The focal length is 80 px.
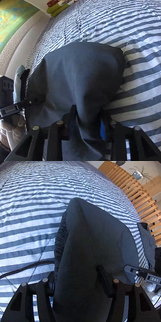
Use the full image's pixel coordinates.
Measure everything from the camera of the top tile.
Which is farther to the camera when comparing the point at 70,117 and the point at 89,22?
the point at 89,22

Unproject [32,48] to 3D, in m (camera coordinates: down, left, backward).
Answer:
(-0.416, 0.616, -0.845)

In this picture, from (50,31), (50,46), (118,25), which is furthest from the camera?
(50,31)

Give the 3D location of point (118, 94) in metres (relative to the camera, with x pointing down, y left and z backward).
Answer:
(0.019, -0.052, -0.100)

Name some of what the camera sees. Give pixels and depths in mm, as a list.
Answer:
- pants (80, 73): 107 mm

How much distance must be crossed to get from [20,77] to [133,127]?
0.581 metres

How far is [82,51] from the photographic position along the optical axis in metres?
0.116

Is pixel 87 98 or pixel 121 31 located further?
pixel 121 31

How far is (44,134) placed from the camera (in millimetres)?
62

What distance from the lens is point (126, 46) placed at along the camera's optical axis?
11.0 cm

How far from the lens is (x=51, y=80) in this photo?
17.6cm

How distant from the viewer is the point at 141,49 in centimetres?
9.1

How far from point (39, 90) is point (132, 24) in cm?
27.8

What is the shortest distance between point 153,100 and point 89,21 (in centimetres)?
26.4

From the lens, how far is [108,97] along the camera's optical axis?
10.0 centimetres

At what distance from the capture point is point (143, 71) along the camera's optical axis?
83 mm

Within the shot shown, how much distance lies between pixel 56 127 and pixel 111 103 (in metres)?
0.078

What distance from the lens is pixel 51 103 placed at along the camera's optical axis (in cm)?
17.0
